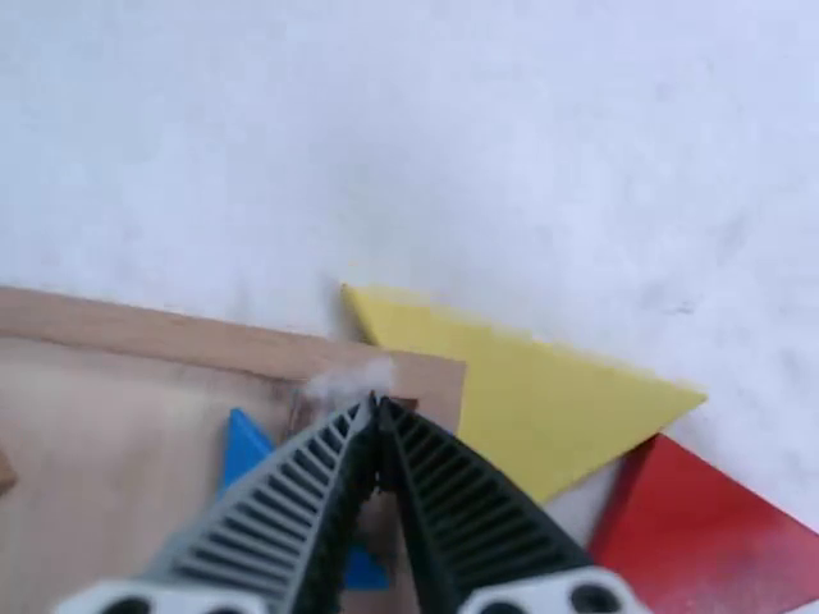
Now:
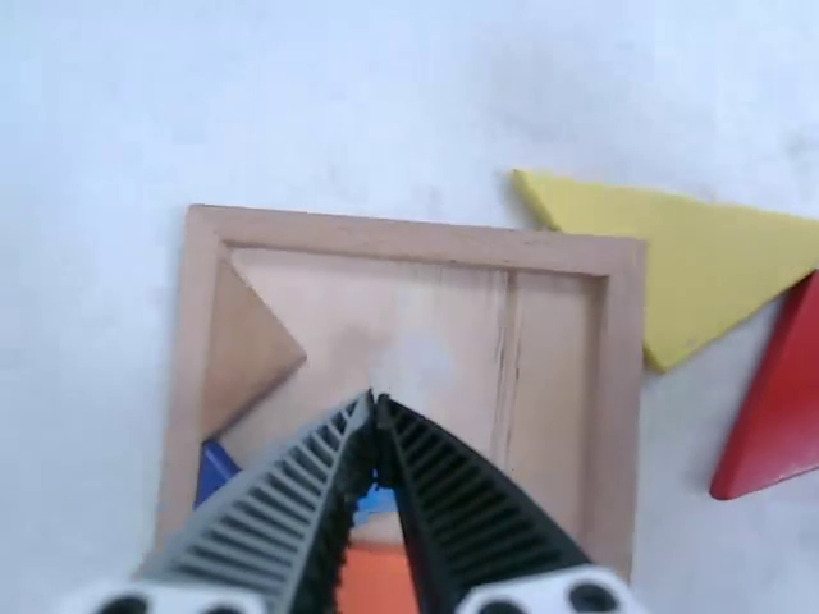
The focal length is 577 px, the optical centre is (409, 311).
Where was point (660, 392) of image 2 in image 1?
hidden
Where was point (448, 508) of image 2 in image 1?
on the gripper
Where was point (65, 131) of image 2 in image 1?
out of view
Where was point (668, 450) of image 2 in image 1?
out of view
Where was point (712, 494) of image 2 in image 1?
out of view
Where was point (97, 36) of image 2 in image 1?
out of view
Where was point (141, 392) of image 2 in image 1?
out of view
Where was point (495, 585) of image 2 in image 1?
on the gripper
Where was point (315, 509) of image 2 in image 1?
on the gripper
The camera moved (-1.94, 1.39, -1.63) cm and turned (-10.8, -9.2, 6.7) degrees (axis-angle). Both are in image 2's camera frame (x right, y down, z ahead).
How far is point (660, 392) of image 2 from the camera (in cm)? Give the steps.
Match in image 1: hidden, so can't triangulate
Depth ~ 16.4 cm
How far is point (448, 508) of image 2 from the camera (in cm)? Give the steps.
Match in image 1: it moves with the camera, so can't triangulate
Depth ~ 9.5 cm
